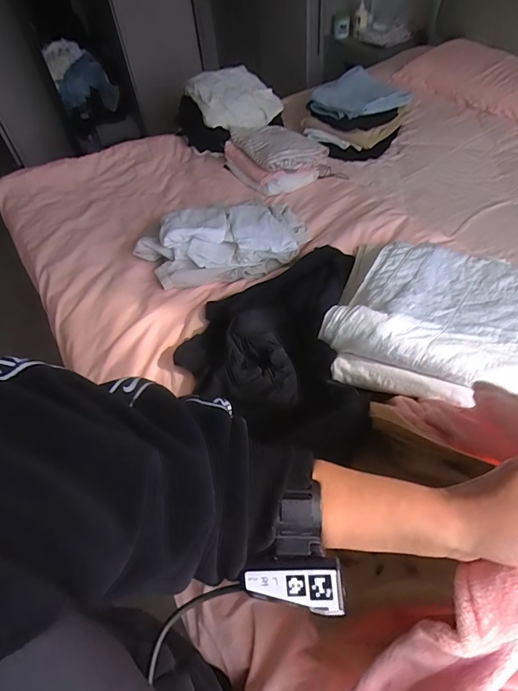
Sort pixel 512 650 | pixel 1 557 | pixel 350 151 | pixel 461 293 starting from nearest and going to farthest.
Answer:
pixel 1 557, pixel 512 650, pixel 461 293, pixel 350 151

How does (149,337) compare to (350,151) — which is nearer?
(149,337)

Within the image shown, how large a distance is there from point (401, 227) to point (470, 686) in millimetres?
942

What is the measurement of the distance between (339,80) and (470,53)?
528mm

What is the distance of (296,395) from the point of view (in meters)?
0.77

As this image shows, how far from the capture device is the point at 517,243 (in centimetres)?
105.8

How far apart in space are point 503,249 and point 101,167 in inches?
43.47

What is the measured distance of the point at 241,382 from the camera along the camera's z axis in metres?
0.79

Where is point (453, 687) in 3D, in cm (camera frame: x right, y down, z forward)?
(14.0, 24.5, 29.8)

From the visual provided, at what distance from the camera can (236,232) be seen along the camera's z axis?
39.46 inches

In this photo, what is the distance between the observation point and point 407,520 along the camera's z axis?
0.27 meters

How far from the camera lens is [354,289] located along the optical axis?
0.91 meters

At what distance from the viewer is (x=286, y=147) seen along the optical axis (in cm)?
110.5

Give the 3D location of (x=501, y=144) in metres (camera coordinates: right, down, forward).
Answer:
(0.742, -0.614, 1.269)

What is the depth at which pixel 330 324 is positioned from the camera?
0.78 meters

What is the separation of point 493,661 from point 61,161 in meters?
1.29

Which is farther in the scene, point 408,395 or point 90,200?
point 90,200

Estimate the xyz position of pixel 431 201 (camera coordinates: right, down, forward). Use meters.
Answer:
(0.500, -0.417, 1.203)

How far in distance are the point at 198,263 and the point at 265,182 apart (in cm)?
33.9

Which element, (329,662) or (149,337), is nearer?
(329,662)

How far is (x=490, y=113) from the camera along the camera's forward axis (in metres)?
1.33

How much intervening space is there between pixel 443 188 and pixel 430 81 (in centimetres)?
46.8

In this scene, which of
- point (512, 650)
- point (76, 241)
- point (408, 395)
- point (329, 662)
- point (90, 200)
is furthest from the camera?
point (90, 200)
